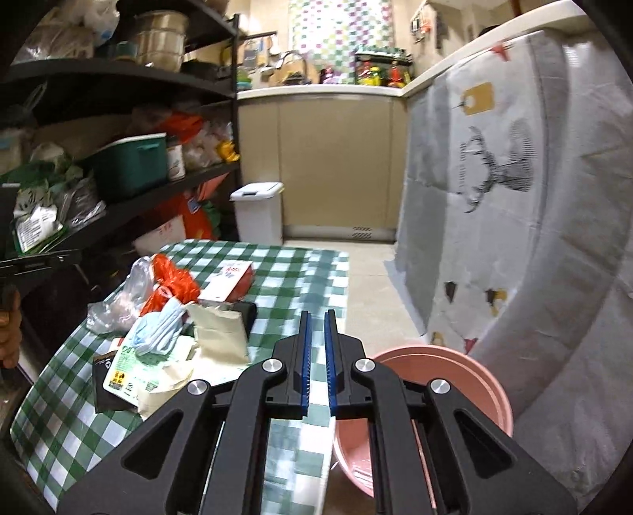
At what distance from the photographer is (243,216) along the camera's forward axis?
1.032 metres

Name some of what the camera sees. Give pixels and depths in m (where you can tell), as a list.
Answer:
- clear bag (119, 305)
- cloth-covered appliance (495, 206): 0.350 m
- pink basin (431, 369): 0.332 m

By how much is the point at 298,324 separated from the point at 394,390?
289 millimetres

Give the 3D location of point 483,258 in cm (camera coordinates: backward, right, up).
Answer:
(-40.1, 33.2, 0.2)

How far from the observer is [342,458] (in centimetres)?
19.2

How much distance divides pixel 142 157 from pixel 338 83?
1461 millimetres

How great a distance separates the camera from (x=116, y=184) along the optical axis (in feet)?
1.467

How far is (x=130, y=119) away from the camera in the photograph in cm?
56.5

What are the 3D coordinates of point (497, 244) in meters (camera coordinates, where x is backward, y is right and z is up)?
(-0.353, 0.331, 0.028)

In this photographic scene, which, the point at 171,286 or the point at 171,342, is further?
the point at 171,286

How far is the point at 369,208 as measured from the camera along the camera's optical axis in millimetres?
1230

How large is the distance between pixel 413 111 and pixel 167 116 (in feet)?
3.156

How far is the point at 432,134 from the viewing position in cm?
59.7

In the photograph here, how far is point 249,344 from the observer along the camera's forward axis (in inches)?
12.06

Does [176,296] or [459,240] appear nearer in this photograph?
[176,296]

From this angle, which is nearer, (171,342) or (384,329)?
(171,342)

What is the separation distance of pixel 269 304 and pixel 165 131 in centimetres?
73.3

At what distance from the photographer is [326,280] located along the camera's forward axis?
0.445 metres
